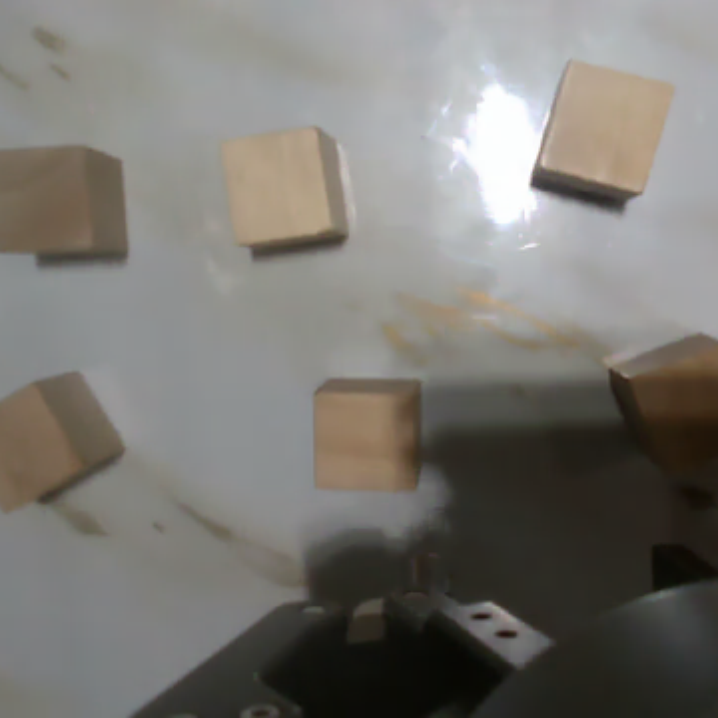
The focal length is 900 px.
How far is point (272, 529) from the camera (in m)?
0.30
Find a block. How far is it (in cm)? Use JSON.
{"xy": [42, 437], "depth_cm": 26.9}
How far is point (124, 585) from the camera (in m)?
0.30
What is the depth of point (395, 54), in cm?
27.9
